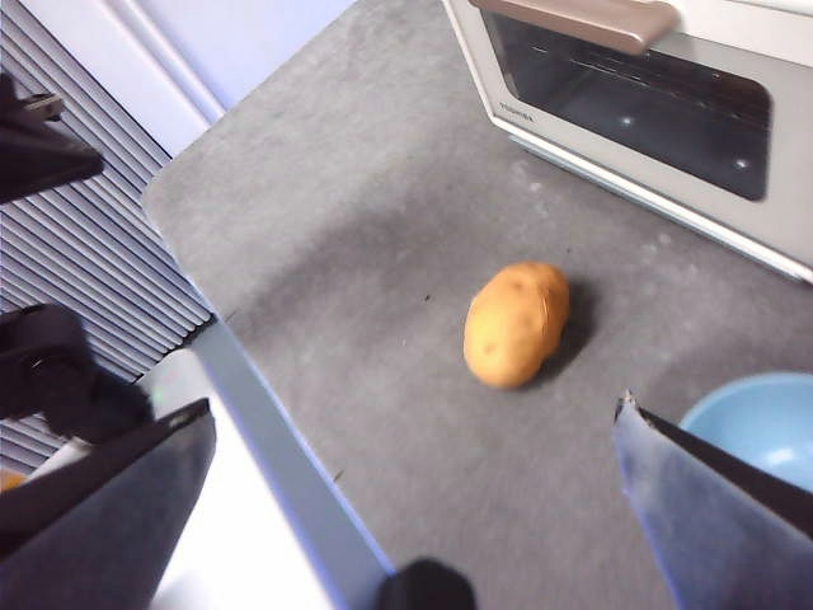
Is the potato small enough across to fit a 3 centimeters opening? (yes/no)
No

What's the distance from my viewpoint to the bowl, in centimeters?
31.7 centimeters

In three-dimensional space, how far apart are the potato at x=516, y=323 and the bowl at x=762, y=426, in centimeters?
14.9 centimeters

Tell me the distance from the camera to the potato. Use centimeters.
37.9 centimeters

